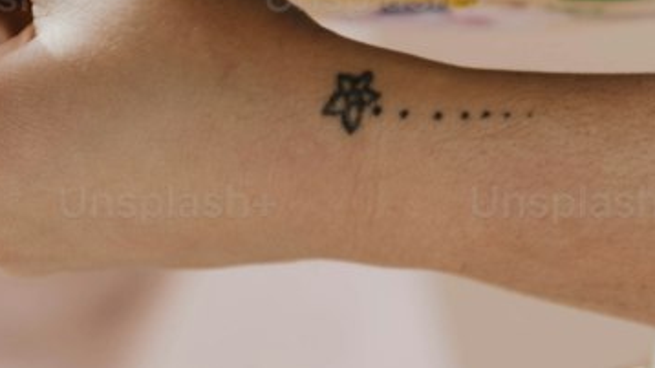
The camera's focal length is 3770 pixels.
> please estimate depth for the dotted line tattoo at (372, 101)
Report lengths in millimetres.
Roughly 982 mm.
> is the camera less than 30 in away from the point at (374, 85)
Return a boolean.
false
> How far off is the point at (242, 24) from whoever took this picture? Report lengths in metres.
It's 0.984 m away.
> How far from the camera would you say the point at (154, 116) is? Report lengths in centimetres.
Its depth is about 97.2 cm.
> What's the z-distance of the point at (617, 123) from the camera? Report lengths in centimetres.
Maybe 97.6 cm.
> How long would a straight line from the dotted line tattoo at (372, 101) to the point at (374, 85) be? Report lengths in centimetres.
Straight line: 0.5 cm.
